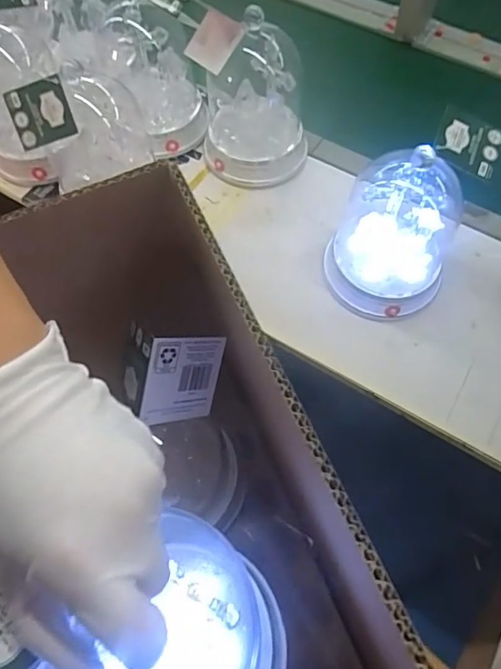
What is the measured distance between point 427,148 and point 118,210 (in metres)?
0.300

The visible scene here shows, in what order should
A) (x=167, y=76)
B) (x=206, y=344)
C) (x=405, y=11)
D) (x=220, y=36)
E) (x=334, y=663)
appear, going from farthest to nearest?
(x=405, y=11), (x=167, y=76), (x=220, y=36), (x=334, y=663), (x=206, y=344)

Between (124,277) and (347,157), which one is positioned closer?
(124,277)

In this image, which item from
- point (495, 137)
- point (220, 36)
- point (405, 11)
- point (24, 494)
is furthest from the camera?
point (405, 11)

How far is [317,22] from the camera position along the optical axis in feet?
3.108

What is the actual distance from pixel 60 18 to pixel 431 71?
2.123 feet

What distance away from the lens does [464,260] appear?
0.648 meters

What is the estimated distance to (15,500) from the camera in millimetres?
184

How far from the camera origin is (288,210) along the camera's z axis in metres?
0.699

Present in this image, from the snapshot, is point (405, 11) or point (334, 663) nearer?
point (334, 663)

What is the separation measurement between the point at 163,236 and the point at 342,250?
0.310m

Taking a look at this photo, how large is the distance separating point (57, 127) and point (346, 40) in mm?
671

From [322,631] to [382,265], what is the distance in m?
0.407

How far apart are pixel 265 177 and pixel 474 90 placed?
490 mm

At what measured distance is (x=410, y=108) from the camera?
0.987m

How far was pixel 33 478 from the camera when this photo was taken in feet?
0.609

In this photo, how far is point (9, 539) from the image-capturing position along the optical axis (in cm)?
18.3

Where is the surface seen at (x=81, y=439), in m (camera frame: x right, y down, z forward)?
(-0.066, 0.041, 0.200)

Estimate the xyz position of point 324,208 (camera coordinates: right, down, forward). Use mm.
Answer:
(106, -182, 690)

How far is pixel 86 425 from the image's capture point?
0.208 metres

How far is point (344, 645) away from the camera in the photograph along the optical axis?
45.4cm

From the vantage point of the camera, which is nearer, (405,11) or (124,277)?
(124,277)

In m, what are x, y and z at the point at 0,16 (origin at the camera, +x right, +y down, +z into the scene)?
(-0.299, -0.384, 0.598)
